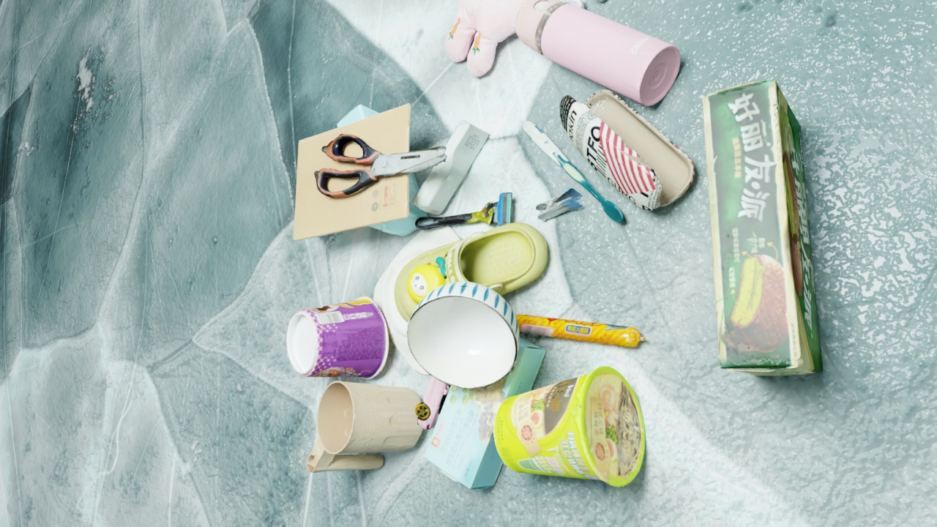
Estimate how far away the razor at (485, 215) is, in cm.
83.8
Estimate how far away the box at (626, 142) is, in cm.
71.0
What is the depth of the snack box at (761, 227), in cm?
58.3
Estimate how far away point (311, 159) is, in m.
0.874
